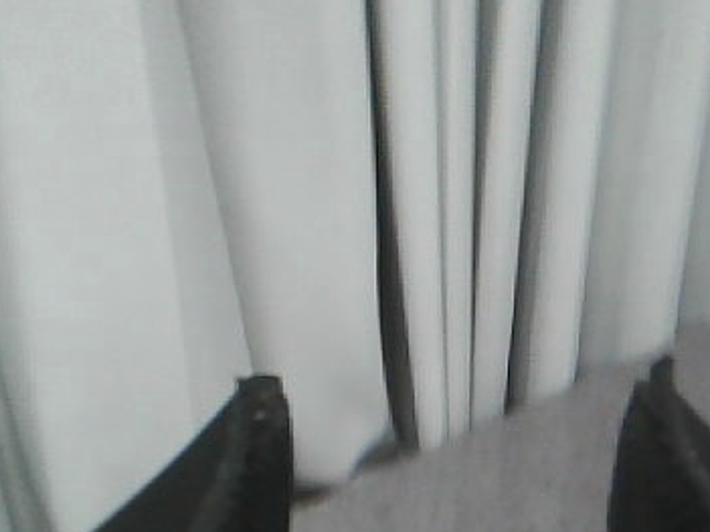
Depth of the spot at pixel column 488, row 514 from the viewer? Roughly 635 millimeters.
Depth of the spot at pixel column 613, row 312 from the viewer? Roughly 797 millimeters.
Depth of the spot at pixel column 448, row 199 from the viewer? Roughly 640 millimeters.
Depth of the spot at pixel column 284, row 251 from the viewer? Roughly 617 millimeters.
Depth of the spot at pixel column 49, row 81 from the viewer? Roughly 466 millimeters.
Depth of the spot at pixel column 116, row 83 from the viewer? Roughly 469 millimeters.
